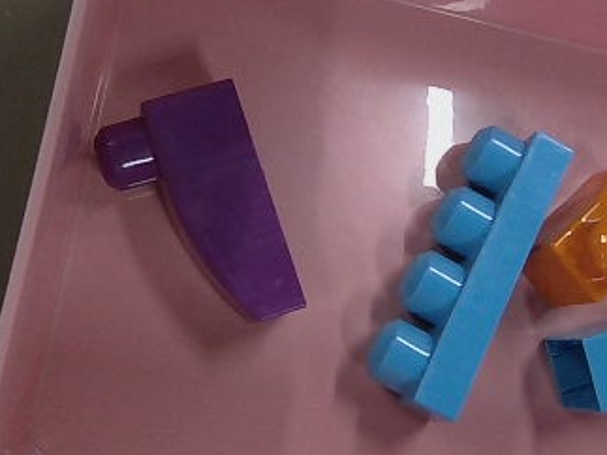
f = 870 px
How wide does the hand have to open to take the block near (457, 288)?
Approximately 1.4 inches
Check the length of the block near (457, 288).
Approximately 4.7 inches
